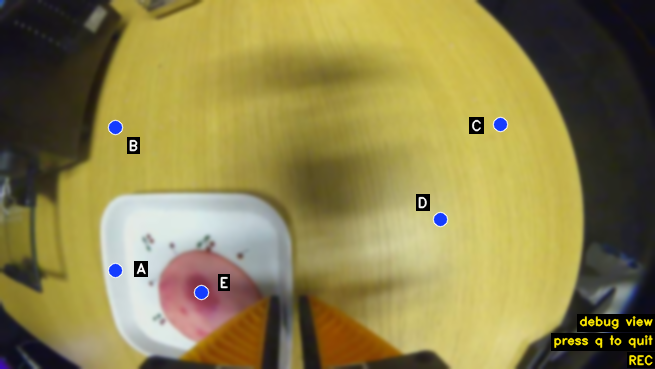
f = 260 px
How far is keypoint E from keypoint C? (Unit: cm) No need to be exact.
27
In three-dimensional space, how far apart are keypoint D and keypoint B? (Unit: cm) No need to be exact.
28
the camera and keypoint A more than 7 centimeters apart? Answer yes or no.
Yes.
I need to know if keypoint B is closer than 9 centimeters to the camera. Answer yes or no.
No.
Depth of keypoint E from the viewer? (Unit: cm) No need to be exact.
15
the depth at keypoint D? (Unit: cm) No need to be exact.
16
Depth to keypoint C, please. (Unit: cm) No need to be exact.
16
